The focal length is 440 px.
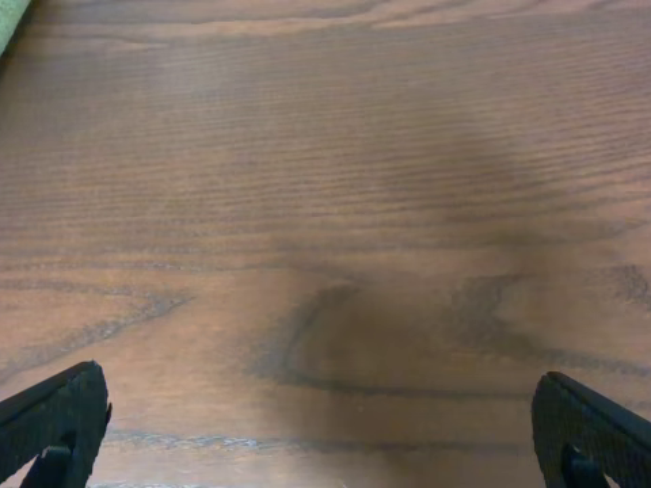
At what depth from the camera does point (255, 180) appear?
238 mm

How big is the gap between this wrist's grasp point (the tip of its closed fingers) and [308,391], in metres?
0.10

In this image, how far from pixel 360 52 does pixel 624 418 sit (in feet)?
0.84

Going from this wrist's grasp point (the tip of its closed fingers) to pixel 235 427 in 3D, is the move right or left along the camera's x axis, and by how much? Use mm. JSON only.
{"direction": "left", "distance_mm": 36}

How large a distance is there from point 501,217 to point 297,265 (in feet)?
0.34

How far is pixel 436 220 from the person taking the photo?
223 mm

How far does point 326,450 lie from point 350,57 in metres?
0.22

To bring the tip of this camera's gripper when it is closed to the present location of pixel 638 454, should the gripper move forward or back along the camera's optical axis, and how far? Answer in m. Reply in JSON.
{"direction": "back", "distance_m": 0.028}

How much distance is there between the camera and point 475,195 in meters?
0.23

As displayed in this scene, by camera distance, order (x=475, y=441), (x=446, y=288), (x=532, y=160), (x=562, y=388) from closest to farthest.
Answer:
(x=562, y=388), (x=475, y=441), (x=446, y=288), (x=532, y=160)

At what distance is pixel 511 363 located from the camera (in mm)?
191

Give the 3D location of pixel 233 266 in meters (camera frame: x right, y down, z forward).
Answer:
(-0.045, 0.011, 0.217)

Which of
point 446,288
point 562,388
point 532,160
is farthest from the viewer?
point 532,160

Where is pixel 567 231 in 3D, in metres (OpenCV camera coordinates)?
(0.119, -0.006, 0.217)

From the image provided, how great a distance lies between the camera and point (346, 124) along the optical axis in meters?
0.25

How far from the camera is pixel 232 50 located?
284 mm

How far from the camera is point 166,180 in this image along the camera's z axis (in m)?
0.24

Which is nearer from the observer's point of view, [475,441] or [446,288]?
[475,441]

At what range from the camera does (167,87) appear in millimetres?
272

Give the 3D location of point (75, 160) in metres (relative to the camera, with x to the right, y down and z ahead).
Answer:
(-0.145, -0.048, 0.251)

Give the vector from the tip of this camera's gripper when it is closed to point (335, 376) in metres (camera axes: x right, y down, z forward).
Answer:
(0.006, 0.023, 0.097)

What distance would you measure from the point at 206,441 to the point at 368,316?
87 millimetres

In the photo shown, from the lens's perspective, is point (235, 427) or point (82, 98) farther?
point (82, 98)

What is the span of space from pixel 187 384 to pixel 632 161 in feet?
0.82

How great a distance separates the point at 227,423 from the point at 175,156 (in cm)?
14.7

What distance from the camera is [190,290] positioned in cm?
21.2

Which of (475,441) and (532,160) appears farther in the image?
(532,160)
